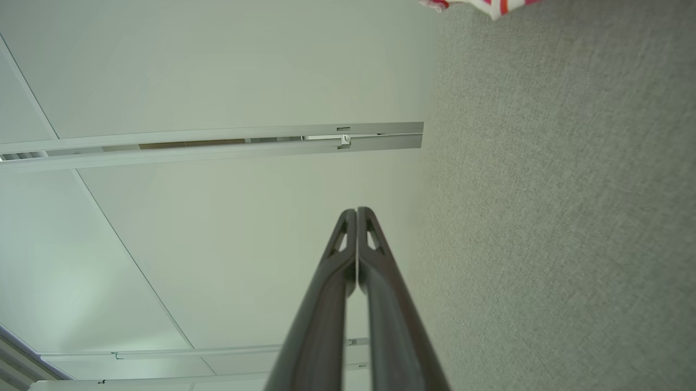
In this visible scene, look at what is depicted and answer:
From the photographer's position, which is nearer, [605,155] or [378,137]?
[605,155]

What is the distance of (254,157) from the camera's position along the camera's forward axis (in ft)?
2.435

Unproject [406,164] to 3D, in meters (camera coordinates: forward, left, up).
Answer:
(0.780, -0.167, 0.088)

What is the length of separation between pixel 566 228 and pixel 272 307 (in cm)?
114.3

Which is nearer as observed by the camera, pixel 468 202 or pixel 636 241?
pixel 636 241

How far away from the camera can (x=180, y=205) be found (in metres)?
0.820

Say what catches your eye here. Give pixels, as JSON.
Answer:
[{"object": "garment", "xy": [489, 6]}]

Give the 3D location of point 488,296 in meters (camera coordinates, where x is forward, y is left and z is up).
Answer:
(0.232, -0.121, -0.088)

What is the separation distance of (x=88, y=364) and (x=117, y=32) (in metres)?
1.680

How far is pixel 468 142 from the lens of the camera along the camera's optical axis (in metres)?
0.254

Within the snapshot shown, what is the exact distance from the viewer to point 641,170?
111mm

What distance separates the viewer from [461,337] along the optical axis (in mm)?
285

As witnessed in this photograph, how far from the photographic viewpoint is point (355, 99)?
676 millimetres

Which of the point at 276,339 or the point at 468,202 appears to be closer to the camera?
the point at 468,202

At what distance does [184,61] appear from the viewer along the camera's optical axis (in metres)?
0.611

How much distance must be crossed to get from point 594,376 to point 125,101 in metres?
0.928

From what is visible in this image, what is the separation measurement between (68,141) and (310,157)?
663 millimetres

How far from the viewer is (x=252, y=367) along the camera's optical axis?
1376mm
